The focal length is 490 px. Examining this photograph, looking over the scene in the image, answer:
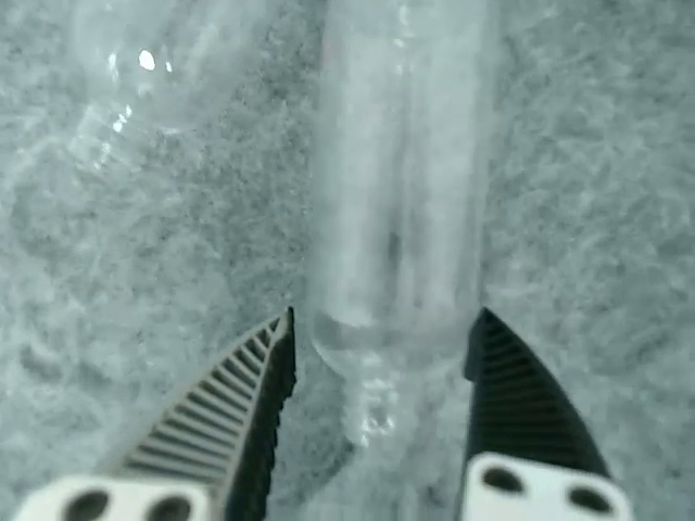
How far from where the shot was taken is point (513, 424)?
88mm

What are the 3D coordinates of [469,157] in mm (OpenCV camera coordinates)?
(40, -30, 149)

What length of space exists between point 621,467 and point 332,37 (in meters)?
0.161

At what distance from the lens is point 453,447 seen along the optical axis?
15.0cm

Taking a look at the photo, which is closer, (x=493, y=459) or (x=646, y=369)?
(x=493, y=459)

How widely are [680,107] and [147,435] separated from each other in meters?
0.169

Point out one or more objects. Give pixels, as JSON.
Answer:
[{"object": "clear topless bottle", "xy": [397, 216]}]

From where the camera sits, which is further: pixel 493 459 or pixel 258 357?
pixel 258 357

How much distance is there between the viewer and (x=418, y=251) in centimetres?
14.8

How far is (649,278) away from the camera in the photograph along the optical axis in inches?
5.98

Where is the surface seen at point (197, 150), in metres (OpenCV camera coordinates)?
(-0.041, -0.031, 0.146)

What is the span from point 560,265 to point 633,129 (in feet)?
0.151

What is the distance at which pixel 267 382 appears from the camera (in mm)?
104

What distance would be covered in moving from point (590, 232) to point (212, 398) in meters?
0.121

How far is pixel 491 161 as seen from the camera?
151 mm

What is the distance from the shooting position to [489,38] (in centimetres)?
14.7

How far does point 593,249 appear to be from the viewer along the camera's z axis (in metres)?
0.152

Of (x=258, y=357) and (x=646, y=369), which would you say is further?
(x=646, y=369)
